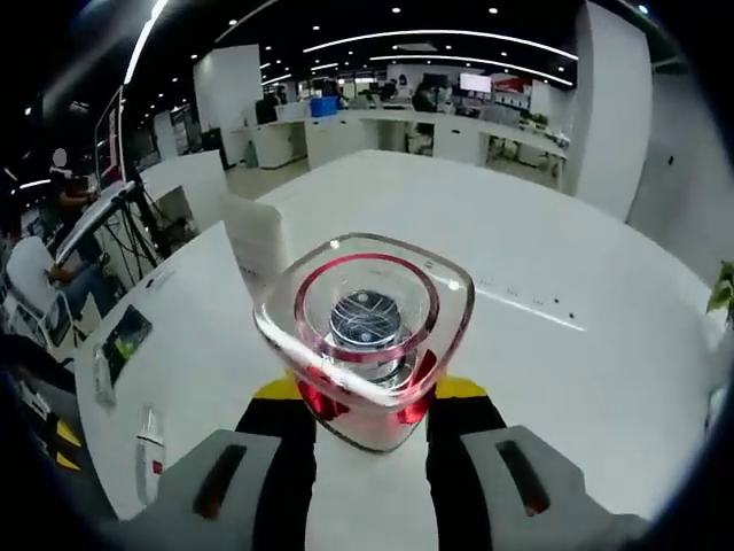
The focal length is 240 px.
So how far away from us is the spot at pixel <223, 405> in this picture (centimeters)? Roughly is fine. around 19 cm
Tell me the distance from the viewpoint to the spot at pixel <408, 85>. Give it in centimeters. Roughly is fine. around 395 cm
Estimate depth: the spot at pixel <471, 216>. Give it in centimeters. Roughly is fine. around 45 cm
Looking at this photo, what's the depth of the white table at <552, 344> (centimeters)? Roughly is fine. around 22 cm
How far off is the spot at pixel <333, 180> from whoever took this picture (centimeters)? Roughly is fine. around 62 cm
